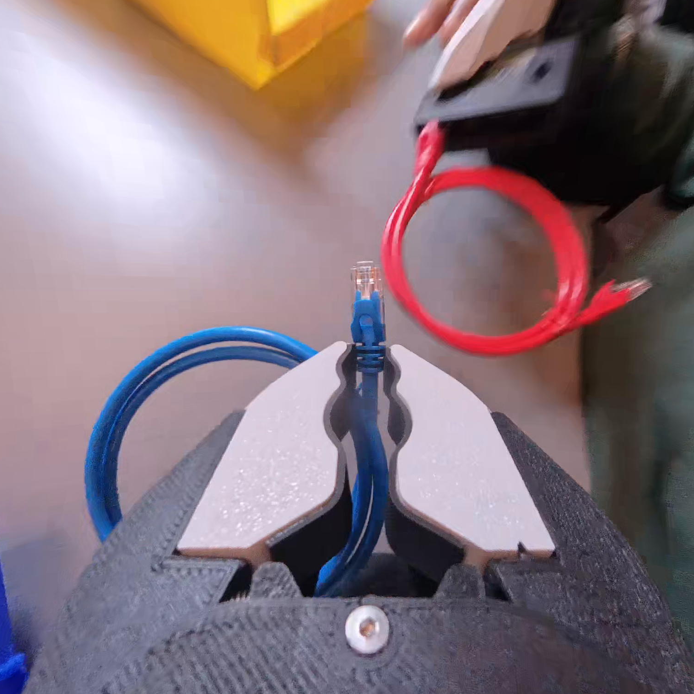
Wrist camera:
**Question:** The surface at (184, 261) is it farther from camera than the surface at (522, 601)?
A) Yes B) No
**Answer:** A) Yes

**Question:** Depth-wise, the surface at (561, 506) or the surface at (337, 332): which comes first?
A) the surface at (337, 332) B) the surface at (561, 506)
**Answer:** B) the surface at (561, 506)

**Question:** Which is the more faraway one, the surface at (486, 352) or the surface at (133, 148)?
A) the surface at (133, 148) B) the surface at (486, 352)
**Answer:** A) the surface at (133, 148)

**Question:** Estimate the real-world distance between the surface at (184, 261) and the surface at (337, 332).
A) 7 cm B) 11 cm C) 26 cm D) 17 cm
**Answer:** B) 11 cm

